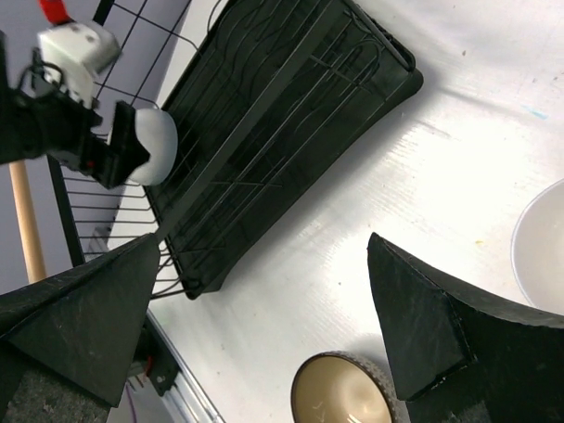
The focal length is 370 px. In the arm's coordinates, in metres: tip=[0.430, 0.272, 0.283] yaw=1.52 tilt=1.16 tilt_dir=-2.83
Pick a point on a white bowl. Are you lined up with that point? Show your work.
White bowl: pixel (538, 237)
Going straight down, the gripper lands at: (446, 249)
Error right in the picture ≈ 0.076 m
Error up in the picture ≈ 0.009 m
Picture right, in the arm's axes = (cos(yaw), sin(yaw)) = (cos(1.52), sin(1.52)) = (0.051, 0.999)
Picture up, in the arm's axes = (-sin(yaw), cos(yaw)) = (-0.999, 0.051)
Move = error right × picture right + error up × picture up = 0.076 × (0.051, 0.999) + 0.009 × (-0.999, 0.051) = (-0.005, 0.076) m
New position = tip + move = (0.430, 0.272) + (-0.005, 0.076) = (0.425, 0.348) m
Distance to move = √((-0.005)² + 0.076²) = 0.076 m
Lined up (within 0.02 m)? 0.076 ≥ 0.02, so no
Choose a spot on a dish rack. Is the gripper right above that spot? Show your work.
Dish rack: pixel (292, 72)
Going straight down, the gripper lands at: (446, 249)
Error right in the picture ≈ -0.042 m
Error up in the picture ≈ 0.120 m
Picture right, in the arm's axes = (cos(yaw), sin(yaw)) = (cos(1.52), sin(1.52)) = (0.051, 0.999)
Picture up, in the arm's axes = (-sin(yaw), cos(yaw)) = (-0.999, 0.051)
Move = error right × picture right + error up × picture up = -0.042 × (0.051, 0.999) + 0.120 × (-0.999, 0.051) = (-0.122, -0.036) m
New position = tip + move = (0.430, 0.272) + (-0.122, -0.036) = (0.308, 0.236) m
Distance to move = √((-0.122)² + (-0.036)²) = 0.127 m
Lined up (within 0.02 m)? 0.127 ≥ 0.02, so no
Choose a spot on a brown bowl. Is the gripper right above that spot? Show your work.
Brown bowl: pixel (338, 386)
Going straight down, the gripper lands at: (446, 249)
Error right in the picture ≈ -0.117 m
Error up in the picture ≈ -0.146 m
Picture right, in the arm's axes = (cos(yaw), sin(yaw)) = (cos(1.52), sin(1.52)) = (0.051, 0.999)
Picture up, in the arm's axes = (-sin(yaw), cos(yaw)) = (-0.999, 0.051)
Move = error right × picture right + error up × picture up = -0.117 × (0.051, 0.999) + (-0.146) × (-0.999, 0.051) = (0.140, -0.124) m
New position = tip + move = (0.430, 0.272) + (0.140, -0.124) = (0.570, 0.148) m
Distance to move = √(0.140² + (-0.124)²) = 0.187 m
Lined up (within 0.02 m)? 0.187 ≥ 0.02, so no
